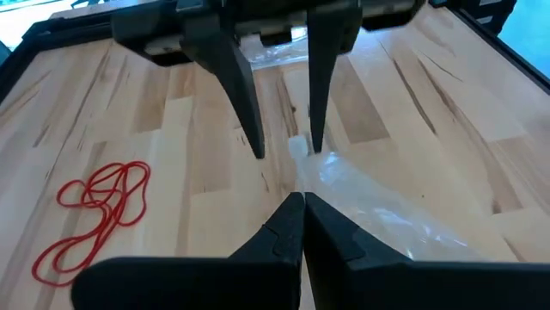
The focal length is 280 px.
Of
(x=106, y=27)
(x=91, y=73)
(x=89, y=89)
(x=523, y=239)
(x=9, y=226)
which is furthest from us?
(x=106, y=27)

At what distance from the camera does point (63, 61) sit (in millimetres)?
496

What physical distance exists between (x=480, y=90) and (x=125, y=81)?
1.608 feet

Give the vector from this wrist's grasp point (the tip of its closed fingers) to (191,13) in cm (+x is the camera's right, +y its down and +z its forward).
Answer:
(-6.0, -10.1, 4.9)

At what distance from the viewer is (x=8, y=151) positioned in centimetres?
36.3

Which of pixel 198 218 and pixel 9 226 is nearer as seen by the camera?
pixel 198 218

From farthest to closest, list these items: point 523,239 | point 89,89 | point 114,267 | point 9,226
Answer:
point 89,89, point 9,226, point 523,239, point 114,267

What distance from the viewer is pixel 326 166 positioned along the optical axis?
0.285m

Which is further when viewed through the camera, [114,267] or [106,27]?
[106,27]

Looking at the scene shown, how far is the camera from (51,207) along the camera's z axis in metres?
0.297

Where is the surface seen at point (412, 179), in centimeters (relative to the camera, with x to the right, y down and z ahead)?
(12.9, 2.1, 26.3)

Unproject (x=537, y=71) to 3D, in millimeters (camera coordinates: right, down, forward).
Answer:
(305, -100, 324)

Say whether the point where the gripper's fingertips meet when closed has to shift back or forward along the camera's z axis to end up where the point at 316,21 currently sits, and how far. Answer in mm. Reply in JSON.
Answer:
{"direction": "forward", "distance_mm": 40}

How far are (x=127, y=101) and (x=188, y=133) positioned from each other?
13.1 cm

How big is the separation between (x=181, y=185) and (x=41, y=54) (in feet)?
1.552

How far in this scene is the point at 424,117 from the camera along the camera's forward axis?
0.309m

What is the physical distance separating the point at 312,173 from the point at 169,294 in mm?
251

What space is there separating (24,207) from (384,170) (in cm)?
38.6

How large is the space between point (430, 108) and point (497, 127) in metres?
0.067

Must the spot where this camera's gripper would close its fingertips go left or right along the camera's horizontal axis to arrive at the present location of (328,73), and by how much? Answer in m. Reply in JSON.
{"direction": "right", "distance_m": 0.019}

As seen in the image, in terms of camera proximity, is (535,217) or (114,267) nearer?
(114,267)

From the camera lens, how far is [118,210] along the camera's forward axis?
28.4 cm

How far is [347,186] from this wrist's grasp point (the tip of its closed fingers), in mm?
167

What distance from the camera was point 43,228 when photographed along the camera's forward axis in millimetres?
282

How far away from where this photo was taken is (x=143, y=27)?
16.1 centimetres

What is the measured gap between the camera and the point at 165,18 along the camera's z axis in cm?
16.1

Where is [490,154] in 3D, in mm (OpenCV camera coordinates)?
(208, -3, 269)
